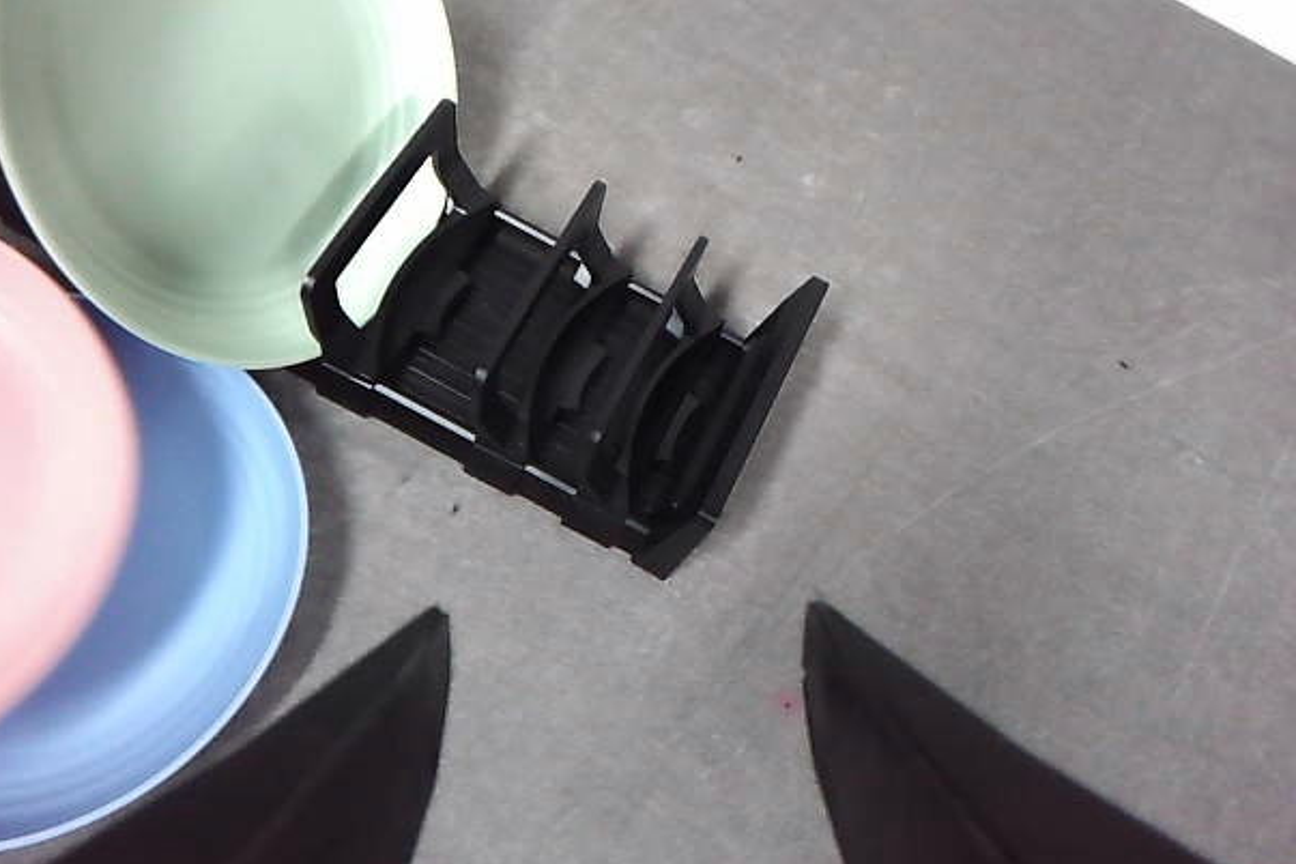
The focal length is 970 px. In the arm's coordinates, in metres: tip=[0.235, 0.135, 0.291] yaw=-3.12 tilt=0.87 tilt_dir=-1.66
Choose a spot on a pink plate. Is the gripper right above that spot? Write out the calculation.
Pink plate: pixel (33, 450)
Where the gripper would land: (520, 831)
Error right in the image ≈ -0.195 m
Error up in the image ≈ 0.129 m
Image right, in the arm's axes = (cos(yaw), sin(yaw)) = (cos(-3.12), sin(-3.12)) = (-1.000, -0.022)
Image up, in the arm's axes = (-sin(yaw), cos(yaw)) = (0.022, -1.000)
Move = error right · image right + error up · image up = -0.195 · (-1.000, -0.022) + 0.129 · (0.022, -1.000) = (0.198, -0.125) m
Target = tip + move = (0.235, 0.135) + (0.198, -0.125) = (0.433, 0.010) m
Distance to move = √(0.198² + (-0.125)²) = 0.234 m
Lined up (within 0.02 m)? 0.234 ≥ 0.02, so no
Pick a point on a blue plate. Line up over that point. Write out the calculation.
Blue plate: pixel (185, 635)
Where the gripper would land: (520, 831)
Error right in the image ≈ -0.128 m
Error up in the image ≈ 0.064 m
Image right, in the arm's axes = (cos(yaw), sin(yaw)) = (cos(-3.12), sin(-3.12)) = (-1.000, -0.022)
Image up, in the arm's axes = (-sin(yaw), cos(yaw)) = (0.022, -1.000)
Move = error right · image right + error up · image up = -0.128 · (-1.000, -0.022) + 0.064 · (0.022, -1.000) = (0.129, -0.061) m
Target = tip + move = (0.235, 0.135) + (0.129, -0.061) = (0.364, 0.074) m
Distance to move = √(0.129² + (-0.061)²) = 0.143 m
Lined up to begin with (within 0.02 m)? 0.143 ≥ 0.02, so no
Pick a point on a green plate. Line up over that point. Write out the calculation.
Green plate: pixel (209, 65)
Where the gripper would land: (520, 831)
Error right in the image ≈ -0.136 m
Error up in the image ≈ 0.250 m
Image right, in the arm's axes = (cos(yaw), sin(yaw)) = (cos(-3.12), sin(-3.12)) = (-1.000, -0.022)
Image up, in the arm's axes = (-sin(yaw), cos(yaw)) = (0.022, -1.000)
Move = error right · image right + error up · image up = -0.136 · (-1.000, -0.022) + 0.250 · (0.022, -1.000) = (0.142, -0.247) m
Target = tip + move = (0.235, 0.135) + (0.142, -0.247) = (0.377, -0.112) m
Distance to move = √(0.142² + (-0.247)²) = 0.285 m
Lined up to begin with (within 0.02 m)? 0.285 ≥ 0.02, so no
